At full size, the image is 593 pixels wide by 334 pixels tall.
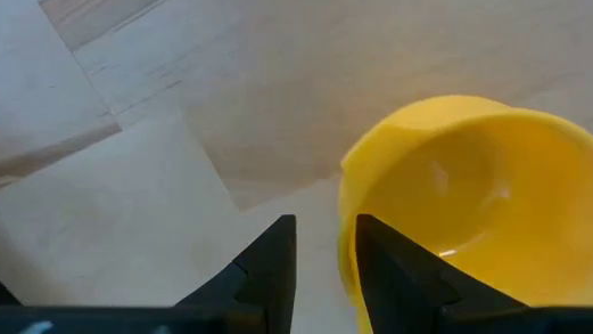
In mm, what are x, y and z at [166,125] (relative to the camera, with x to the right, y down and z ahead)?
(-44, -14, 125)

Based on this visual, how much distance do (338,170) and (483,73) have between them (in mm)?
57

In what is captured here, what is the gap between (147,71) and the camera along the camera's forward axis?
0.12m

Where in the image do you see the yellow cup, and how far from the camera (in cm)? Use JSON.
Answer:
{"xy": [487, 211], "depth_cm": 12.9}

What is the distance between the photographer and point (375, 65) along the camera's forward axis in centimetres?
11.7

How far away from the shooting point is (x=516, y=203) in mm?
124

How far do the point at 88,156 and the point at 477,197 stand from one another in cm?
13.8

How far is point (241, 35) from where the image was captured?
0.11 m

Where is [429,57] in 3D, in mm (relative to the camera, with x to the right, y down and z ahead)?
(42, -35, 116)

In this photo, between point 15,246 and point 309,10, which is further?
point 15,246

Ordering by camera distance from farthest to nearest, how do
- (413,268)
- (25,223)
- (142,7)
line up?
(25,223) → (142,7) → (413,268)

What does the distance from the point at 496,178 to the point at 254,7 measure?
0.10 meters

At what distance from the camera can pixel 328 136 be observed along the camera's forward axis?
0.415 ft

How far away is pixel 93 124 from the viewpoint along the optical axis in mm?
125

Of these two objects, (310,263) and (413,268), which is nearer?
(413,268)

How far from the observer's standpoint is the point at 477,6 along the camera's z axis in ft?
0.36

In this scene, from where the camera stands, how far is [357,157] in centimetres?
12.6

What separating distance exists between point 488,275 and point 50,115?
0.518 ft
